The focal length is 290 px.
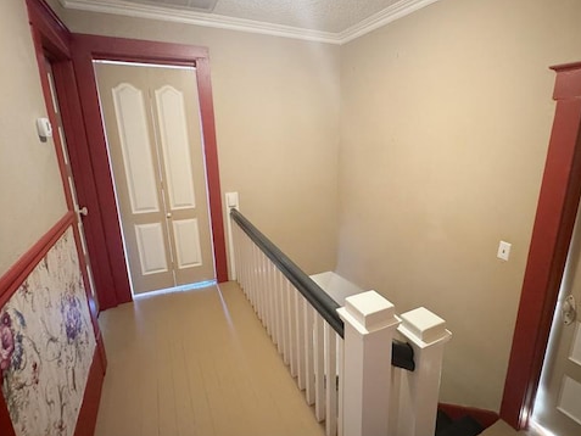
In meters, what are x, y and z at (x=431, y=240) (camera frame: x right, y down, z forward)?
(1.09, 0.17, 2.14)

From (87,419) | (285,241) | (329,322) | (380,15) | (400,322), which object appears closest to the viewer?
(400,322)

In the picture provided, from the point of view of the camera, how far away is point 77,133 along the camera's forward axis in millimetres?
2286

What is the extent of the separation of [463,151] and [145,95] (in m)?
2.46

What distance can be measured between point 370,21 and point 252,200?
1.86m

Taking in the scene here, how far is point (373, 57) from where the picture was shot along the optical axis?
8.03 feet

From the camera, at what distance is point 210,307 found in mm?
2539

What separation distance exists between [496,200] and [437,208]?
432 mm

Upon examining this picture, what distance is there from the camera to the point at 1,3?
1.20 m

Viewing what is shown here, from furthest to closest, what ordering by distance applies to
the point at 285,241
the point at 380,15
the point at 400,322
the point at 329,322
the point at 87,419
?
the point at 285,241 > the point at 380,15 > the point at 87,419 > the point at 329,322 > the point at 400,322

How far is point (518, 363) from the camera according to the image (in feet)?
5.33

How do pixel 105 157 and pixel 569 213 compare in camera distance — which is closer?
pixel 569 213

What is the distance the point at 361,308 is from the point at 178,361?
1.53 meters

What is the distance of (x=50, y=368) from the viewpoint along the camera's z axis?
1.18m

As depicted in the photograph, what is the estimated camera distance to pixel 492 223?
66.1 inches

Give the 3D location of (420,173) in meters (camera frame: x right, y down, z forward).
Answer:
(1.01, -0.34, 2.14)

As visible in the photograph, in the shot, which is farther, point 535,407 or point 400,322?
point 535,407

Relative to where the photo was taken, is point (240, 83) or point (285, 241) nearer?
point (240, 83)

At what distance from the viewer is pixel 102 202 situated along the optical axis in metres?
2.47

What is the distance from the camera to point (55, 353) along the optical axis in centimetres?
124

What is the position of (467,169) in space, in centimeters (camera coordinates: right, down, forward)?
(116, -31, 179)

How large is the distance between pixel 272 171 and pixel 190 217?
0.87 metres

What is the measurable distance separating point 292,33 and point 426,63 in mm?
1277
